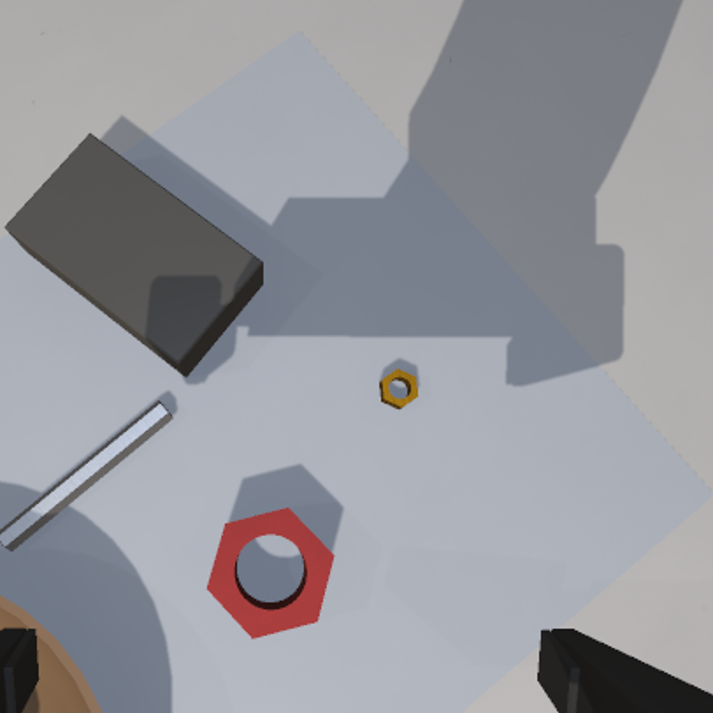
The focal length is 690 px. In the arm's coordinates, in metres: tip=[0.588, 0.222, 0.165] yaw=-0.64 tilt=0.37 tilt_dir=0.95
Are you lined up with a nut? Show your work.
Nut: at (278, 610)
Going straight down, the gripper lands at: (278, 596)
Gap right in the picture ≈ 0.000 m
Gap up in the picture ≈ -0.003 m
Picture right, in the arm's axes = (cos(yaw), sin(yaw)) = (cos(-0.64), sin(-0.64)) = (0.802, -0.597)
Picture up, in the arm's axes = (-sin(yaw), cos(yaw)) = (0.597, 0.802)
Move = gap right × picture right + gap up × picture up = 0.000 × (0.802, -0.597) + (-0.003) × (0.597, 0.802) = (-0.002, -0.002) m
Goal = tip + move = (0.588, 0.222) + (-0.002, -0.002) = (0.586, 0.220) m
Distance to move = √((-0.002)² + (-0.002)²) = 0.003 m
Lined up (within 0.02 m)? 0.003 < 0.02, so yes
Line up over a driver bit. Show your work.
Driver bit: at (83, 476)
Going straight down, the gripper lands at: (278, 596)
Gap right in the picture ≈ -0.071 m
Gap up in the picture ≈ 0.042 m
Picture right, in the arm's axes = (cos(yaw), sin(yaw)) = (cos(-0.64), sin(-0.64)) = (0.802, -0.597)
Picture up, in the arm's axes = (-sin(yaw), cos(yaw)) = (0.597, 0.802)
Move = gap right × picture right + gap up × picture up = -0.071 × (0.802, -0.597) + 0.042 × (0.597, 0.802) = (-0.032, 0.076) m
Goal = tip + move = (0.588, 0.222) + (-0.032, 0.076) = (0.556, 0.298) m
Distance to move = √((-0.032)² + 0.076²) = 0.082 m
Already lined up (within 0.02 m)? 0.082 ≥ 0.02, so no
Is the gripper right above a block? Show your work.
Block: at (137, 253)
Going straight down, the gripper lands at: (278, 596)
Gap right in the picture ≈ -0.050 m
Gap up in the picture ≈ 0.121 m
Picture right, in the arm's axes = (cos(yaw), sin(yaw)) = (cos(-0.64), sin(-0.64)) = (0.802, -0.597)
Picture up, in the arm's axes = (-sin(yaw), cos(yaw)) = (0.597, 0.802)
Move = gap right × picture right + gap up × picture up = -0.050 × (0.802, -0.597) + 0.121 × (0.597, 0.802) = (0.032, 0.127) m
Goal = tip + move = (0.588, 0.222) + (0.032, 0.127) = (0.620, 0.349) m
Distance to move = √(0.032² + 0.127²) = 0.131 m
Lined up (within 0.02 m)? 0.131 ≥ 0.02, so no
